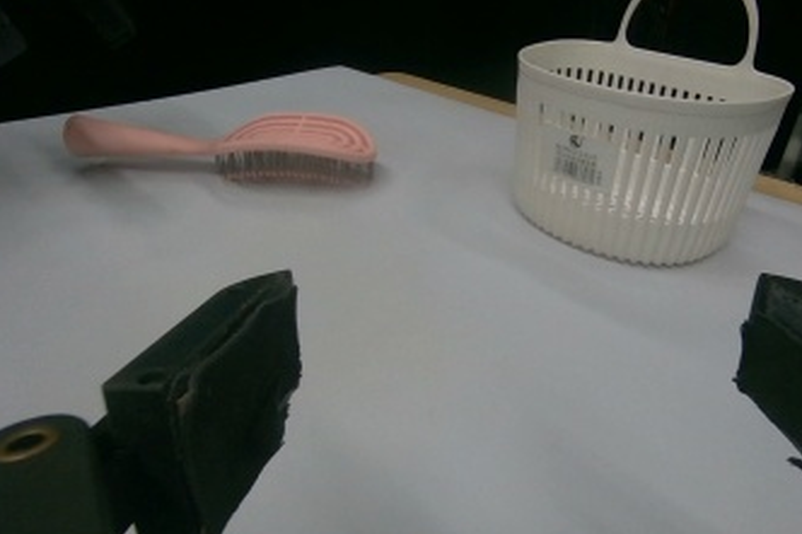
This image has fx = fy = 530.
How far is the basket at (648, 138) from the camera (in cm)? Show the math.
Physical span ≈ 14.4 cm
Opposite edges: (518, 123), (779, 123)
Span in pixels = 779 - 518 = 261 px
Depth = focal length · physical span / span in pixels = 530 · 14.4 / 261 = 29.2 cm
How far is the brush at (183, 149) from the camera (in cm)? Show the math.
Physical span ≈ 22.6 cm
Opposite edges: (68, 149), (375, 149)
Span in pixels = 375 - 68 = 307 px
Depth = focal length · physical span / span in pixels = 530 · 22.6 / 307 = 39.0 cm
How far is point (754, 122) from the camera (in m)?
0.269
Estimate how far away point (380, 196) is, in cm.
38.1
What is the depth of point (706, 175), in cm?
28.3
